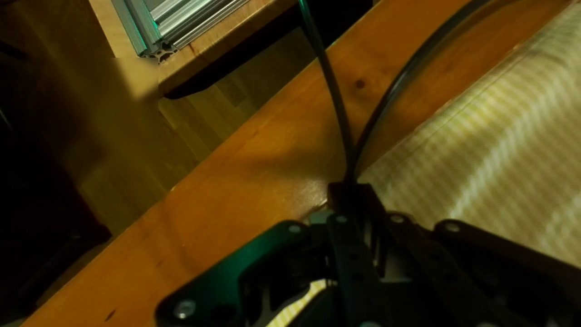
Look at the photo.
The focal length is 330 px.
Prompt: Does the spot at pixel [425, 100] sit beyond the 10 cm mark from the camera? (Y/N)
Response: Y.

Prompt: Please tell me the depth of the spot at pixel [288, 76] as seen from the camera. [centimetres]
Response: 116.3

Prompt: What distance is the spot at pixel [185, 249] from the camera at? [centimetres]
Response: 19.3

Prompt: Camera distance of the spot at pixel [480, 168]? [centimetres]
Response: 24.6

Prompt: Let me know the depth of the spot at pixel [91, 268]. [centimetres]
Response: 20.7

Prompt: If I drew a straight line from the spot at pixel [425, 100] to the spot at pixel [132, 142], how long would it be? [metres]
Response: 1.349

